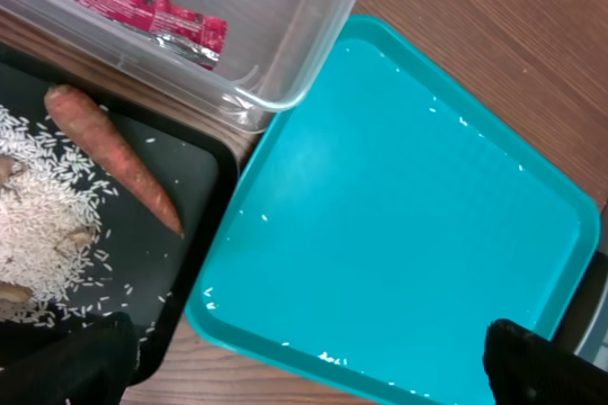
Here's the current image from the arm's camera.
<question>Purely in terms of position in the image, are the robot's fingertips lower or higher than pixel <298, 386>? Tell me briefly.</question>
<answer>In the image, the robot's fingertips appear higher than pixel <298, 386>.</answer>
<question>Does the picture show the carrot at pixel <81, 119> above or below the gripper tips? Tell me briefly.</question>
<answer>In the picture, the carrot at pixel <81, 119> is above the gripper tips.</answer>
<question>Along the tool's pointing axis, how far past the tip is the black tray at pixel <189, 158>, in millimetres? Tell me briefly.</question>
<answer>197 mm or so.</answer>
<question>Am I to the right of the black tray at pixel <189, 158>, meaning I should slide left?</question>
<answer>Yes.</answer>
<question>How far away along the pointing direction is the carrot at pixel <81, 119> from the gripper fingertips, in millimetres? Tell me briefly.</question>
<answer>Approximately 163 mm.</answer>
